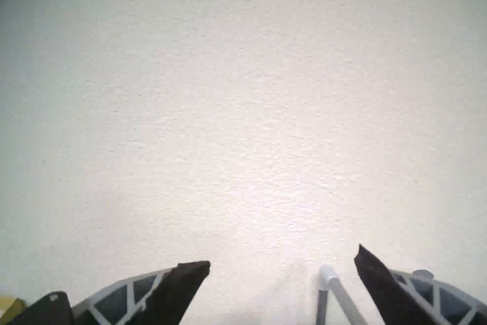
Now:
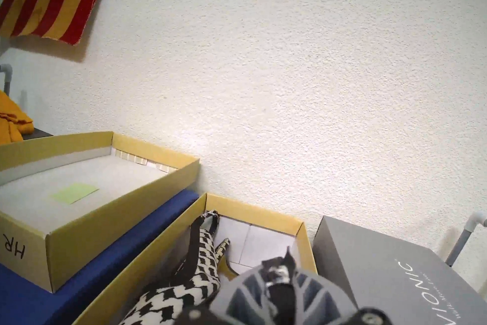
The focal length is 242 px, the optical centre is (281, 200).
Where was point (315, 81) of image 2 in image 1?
[62, 186]
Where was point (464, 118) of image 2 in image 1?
[266, 152]
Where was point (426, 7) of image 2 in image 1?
[150, 28]
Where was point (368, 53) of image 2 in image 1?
[100, 128]
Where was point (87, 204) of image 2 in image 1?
out of view
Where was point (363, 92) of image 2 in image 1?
[117, 176]
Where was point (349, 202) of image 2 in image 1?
hidden
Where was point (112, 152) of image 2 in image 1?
out of view
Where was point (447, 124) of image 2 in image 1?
[245, 169]
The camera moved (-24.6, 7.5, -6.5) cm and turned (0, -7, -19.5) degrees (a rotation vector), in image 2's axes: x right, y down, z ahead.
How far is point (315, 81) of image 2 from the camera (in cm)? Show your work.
Same point in image 1: (62, 186)
Lens distortion: too large to triangulate
Depth by eye ≈ 33.2 cm
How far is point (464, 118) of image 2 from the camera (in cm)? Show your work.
Same point in image 1: (266, 152)
Lens distortion: too large to triangulate
Depth by eye ≈ 33.5 cm
